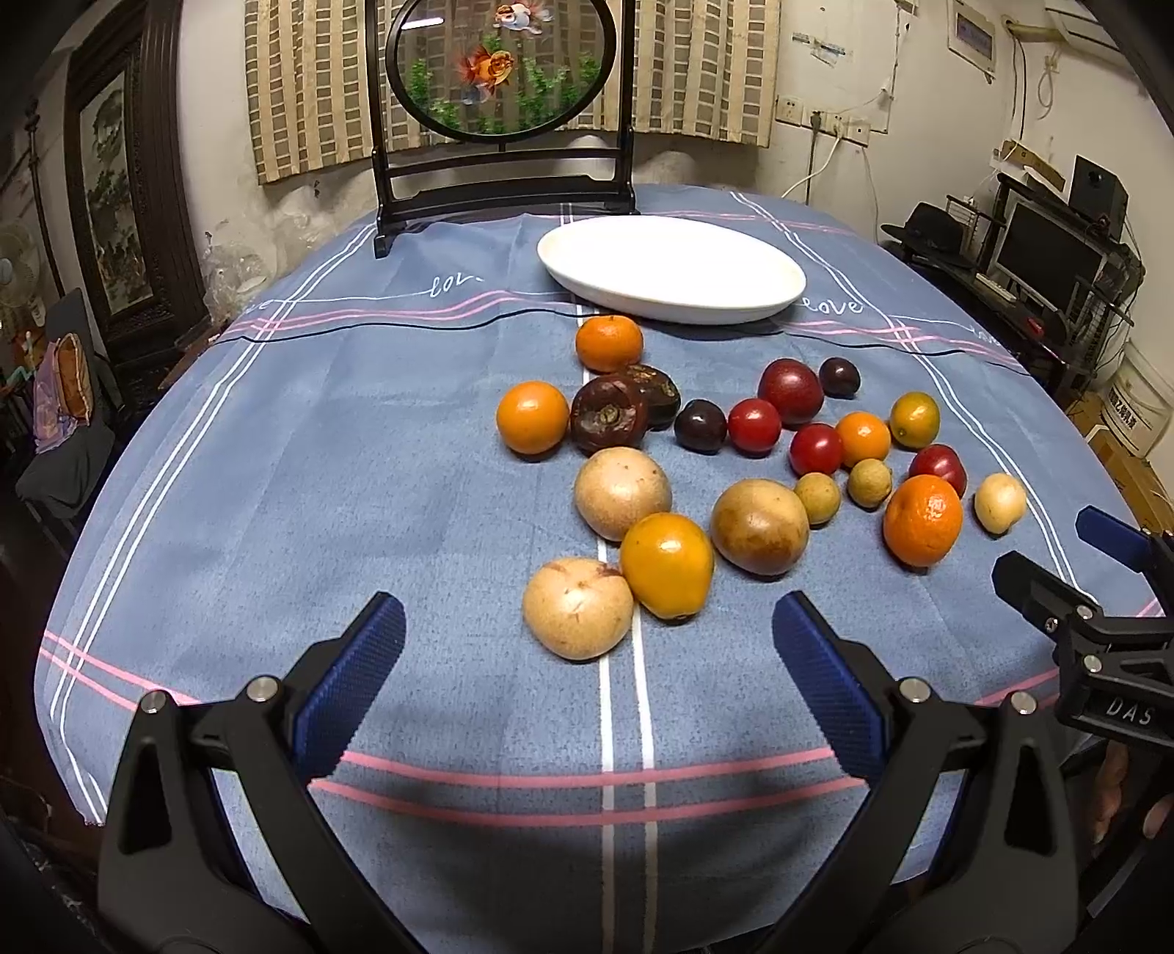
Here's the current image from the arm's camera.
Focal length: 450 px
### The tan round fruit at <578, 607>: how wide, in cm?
Probably around 3.9 cm.

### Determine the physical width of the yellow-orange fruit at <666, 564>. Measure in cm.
Looks like 3.5 cm.

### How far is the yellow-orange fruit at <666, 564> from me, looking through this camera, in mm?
Around 160 mm.

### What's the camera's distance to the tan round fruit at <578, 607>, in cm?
Its depth is about 15.2 cm.

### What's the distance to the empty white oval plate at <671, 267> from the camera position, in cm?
The empty white oval plate at <671, 267> sits about 42.2 cm away.

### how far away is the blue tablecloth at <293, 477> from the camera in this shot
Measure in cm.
Approximately 22.3 cm.

